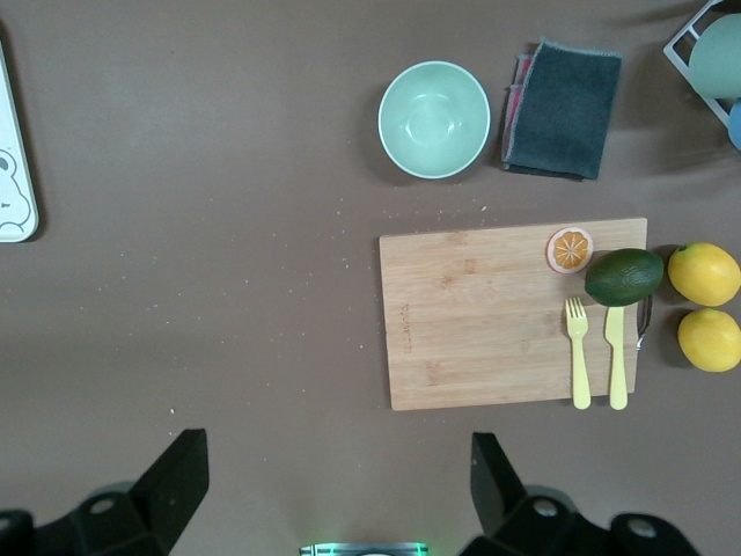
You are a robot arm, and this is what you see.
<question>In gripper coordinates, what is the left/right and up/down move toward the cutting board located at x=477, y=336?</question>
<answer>Right: 0.149 metres; down: 0.061 metres.</answer>
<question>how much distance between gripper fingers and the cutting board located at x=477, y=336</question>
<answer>0.440 metres.</answer>
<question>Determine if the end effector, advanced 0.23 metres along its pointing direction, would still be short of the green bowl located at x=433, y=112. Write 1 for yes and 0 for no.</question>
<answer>1</answer>
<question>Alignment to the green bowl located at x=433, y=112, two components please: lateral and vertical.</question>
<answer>Right: 0.084 metres; up: 0.209 metres.</answer>
